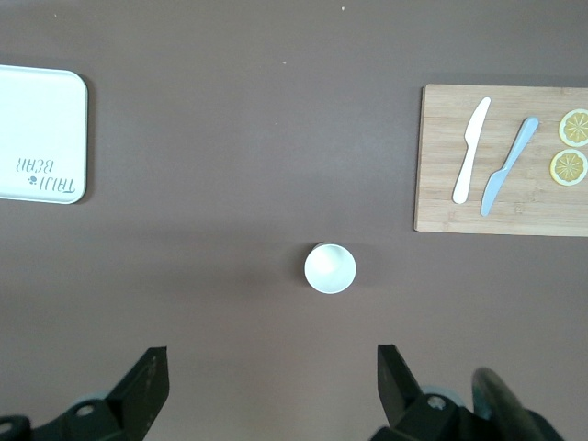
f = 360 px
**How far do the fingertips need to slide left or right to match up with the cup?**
Right: 7.0 centimetres

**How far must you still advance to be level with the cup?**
42.2 centimetres

